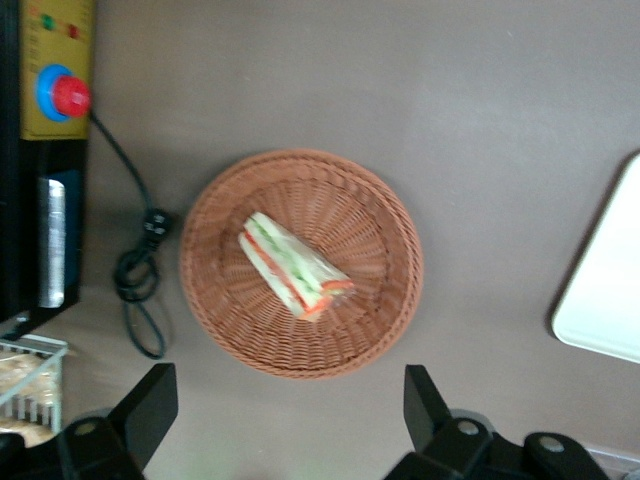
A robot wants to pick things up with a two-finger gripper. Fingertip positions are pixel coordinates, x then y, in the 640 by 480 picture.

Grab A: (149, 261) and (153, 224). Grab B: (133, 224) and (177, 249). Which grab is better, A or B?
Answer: B

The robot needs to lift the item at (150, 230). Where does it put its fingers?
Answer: [[133, 232], [168, 253]]

